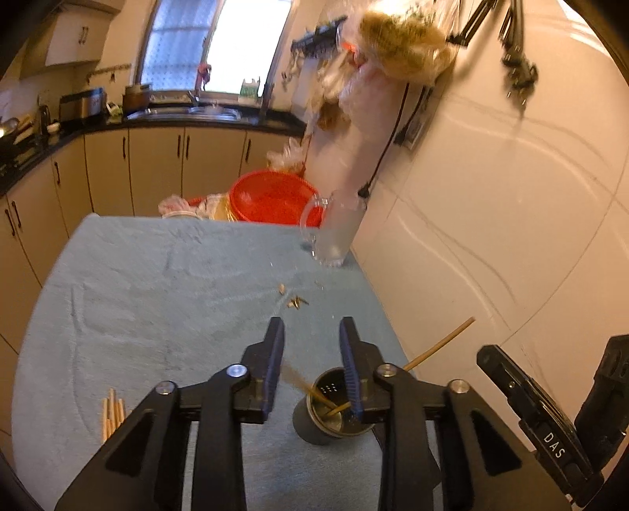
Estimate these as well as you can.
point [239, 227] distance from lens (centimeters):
55.5
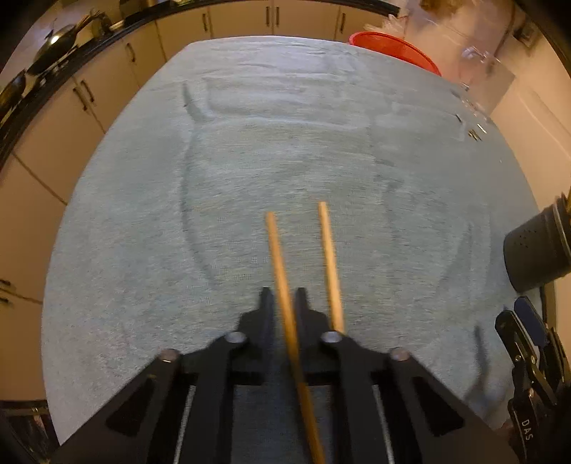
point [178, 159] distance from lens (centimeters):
16.7
